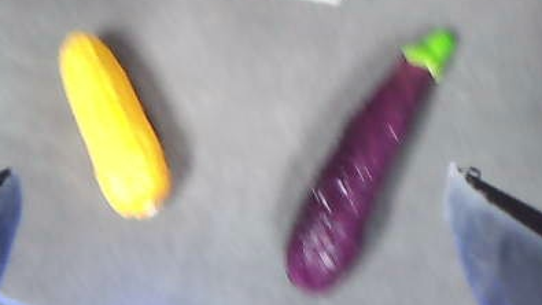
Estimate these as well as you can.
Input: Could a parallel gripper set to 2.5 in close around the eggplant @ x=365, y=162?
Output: Yes
